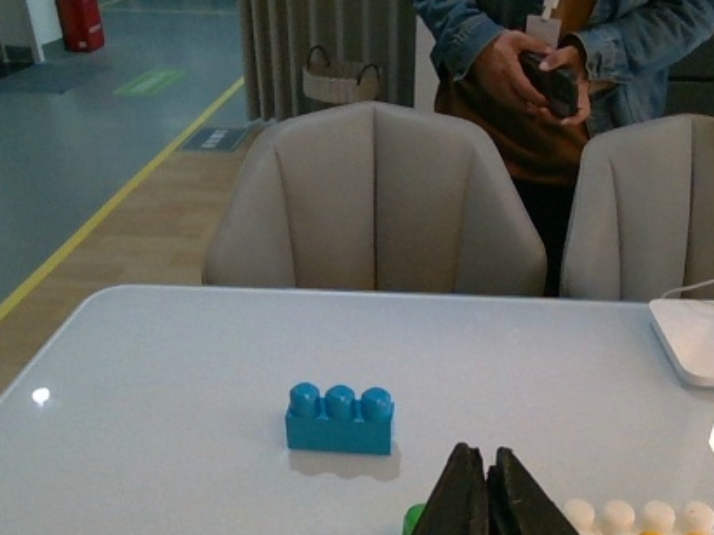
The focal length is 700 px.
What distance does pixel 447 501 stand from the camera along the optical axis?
0.082 meters

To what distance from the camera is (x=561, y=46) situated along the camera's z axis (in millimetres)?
1032

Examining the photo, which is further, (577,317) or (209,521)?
(577,317)

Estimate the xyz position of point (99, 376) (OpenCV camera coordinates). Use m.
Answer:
(-0.273, 0.117, 0.759)

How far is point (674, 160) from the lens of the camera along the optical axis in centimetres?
99.3

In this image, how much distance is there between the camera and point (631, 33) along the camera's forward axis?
3.330ft

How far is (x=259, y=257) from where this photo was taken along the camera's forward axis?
971 millimetres

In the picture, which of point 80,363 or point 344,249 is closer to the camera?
point 80,363

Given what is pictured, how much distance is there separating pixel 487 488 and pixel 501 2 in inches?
43.94

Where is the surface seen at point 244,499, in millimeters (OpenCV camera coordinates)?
(-96, 198, 586)

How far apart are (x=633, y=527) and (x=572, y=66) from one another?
0.708 metres

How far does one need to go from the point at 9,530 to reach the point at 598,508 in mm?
483

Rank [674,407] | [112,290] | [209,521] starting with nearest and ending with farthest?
1. [209,521]
2. [674,407]
3. [112,290]

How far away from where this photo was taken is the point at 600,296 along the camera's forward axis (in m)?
0.947

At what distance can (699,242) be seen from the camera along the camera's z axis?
0.994m

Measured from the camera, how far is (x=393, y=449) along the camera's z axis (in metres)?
0.635

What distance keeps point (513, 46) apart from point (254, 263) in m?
0.495

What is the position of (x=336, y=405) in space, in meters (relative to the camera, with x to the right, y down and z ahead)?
(-0.018, 0.121, 0.604)

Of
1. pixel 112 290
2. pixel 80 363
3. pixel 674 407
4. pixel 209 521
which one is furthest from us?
pixel 112 290

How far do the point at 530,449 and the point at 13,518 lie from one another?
0.450 metres

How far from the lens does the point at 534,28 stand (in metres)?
1.058

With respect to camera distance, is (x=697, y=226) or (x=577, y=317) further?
(x=697, y=226)

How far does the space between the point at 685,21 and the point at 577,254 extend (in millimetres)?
397
